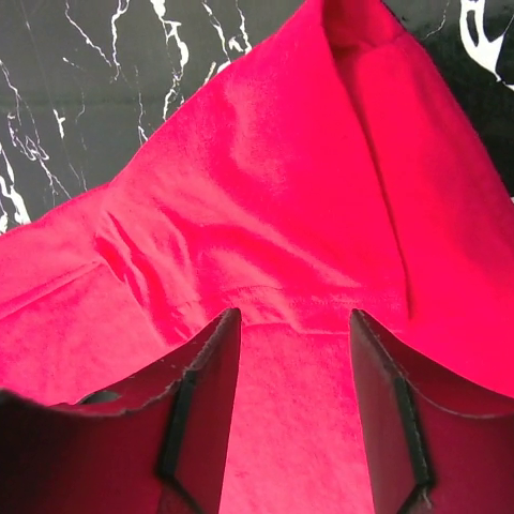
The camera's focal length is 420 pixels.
the red cloth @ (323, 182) camera distance (m)	0.173
the red cloth horizontal side vs hand	right
